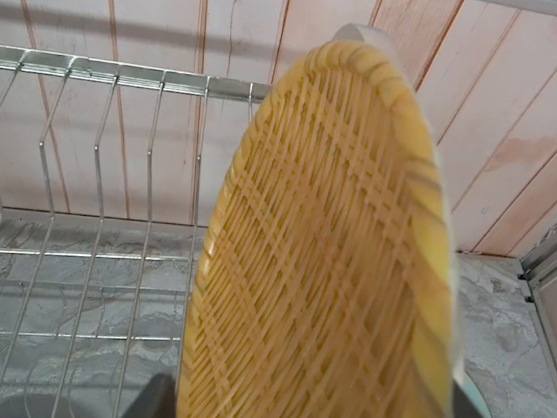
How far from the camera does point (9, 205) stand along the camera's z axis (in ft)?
1.838

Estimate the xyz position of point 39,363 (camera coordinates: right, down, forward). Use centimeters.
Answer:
(-22.7, 13.2, 47.1)

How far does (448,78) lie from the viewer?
1.357ft

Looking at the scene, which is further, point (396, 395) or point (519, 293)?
point (519, 293)

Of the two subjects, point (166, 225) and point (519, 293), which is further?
point (519, 293)

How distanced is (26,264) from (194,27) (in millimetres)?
312

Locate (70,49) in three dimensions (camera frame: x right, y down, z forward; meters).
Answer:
(-0.183, -0.133, 0.394)

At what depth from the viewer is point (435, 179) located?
0.087 m

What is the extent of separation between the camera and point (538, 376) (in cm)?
55.4

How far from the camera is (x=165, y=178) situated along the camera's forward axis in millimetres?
528

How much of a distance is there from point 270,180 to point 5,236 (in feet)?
1.505

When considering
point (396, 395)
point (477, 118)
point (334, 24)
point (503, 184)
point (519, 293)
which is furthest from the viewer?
point (519, 293)

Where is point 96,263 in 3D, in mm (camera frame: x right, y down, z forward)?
(-200, 52, 530)

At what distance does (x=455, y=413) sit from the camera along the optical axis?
0.084 metres

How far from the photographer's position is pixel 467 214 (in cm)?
58.3

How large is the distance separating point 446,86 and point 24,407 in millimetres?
476

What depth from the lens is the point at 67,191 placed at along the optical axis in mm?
543

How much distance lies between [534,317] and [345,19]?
462 millimetres

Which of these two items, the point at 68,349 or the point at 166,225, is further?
the point at 166,225

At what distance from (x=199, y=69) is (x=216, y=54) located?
0.91 inches

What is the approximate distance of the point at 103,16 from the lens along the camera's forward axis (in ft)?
1.204

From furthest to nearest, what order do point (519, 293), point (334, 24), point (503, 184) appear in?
1. point (519, 293)
2. point (503, 184)
3. point (334, 24)

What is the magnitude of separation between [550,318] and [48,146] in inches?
26.41
